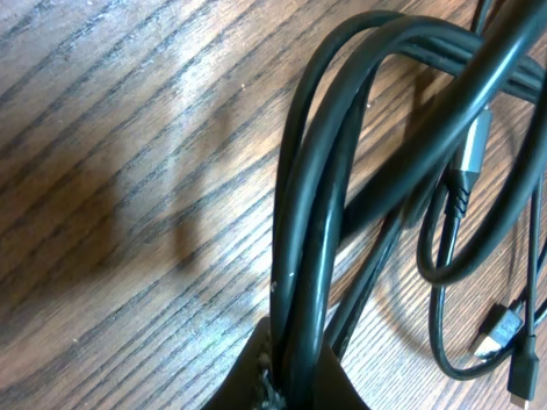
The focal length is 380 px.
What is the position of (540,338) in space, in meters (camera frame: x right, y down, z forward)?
(0.168, 0.084, 0.226)

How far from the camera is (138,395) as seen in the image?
11.7 cm

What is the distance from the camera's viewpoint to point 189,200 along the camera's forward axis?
4.33 inches

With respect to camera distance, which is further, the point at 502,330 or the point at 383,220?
the point at 502,330

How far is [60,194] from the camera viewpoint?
0.10 m

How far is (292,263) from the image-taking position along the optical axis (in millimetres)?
69

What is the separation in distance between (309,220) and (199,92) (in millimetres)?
55

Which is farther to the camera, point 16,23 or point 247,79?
point 247,79

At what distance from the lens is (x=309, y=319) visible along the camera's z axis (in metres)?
0.07

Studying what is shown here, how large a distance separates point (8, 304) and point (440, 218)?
15.0cm

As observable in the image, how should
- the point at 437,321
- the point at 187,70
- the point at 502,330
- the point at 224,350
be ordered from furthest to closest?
the point at 502,330 > the point at 437,321 > the point at 224,350 > the point at 187,70

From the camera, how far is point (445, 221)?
0.507 ft

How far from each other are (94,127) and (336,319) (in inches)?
4.14

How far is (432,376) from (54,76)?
198 millimetres

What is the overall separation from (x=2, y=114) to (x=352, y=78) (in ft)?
0.25

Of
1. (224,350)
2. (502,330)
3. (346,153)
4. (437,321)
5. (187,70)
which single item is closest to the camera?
(346,153)

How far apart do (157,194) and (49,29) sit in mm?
45

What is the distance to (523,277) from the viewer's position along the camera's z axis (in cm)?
20.0

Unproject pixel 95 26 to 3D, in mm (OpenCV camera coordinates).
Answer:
(-42, -42, 91)

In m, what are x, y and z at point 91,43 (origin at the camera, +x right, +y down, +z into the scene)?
(-0.043, -0.038, 0.091)

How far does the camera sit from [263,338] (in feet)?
0.26

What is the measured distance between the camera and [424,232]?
15.3cm

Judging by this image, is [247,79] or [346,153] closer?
[346,153]
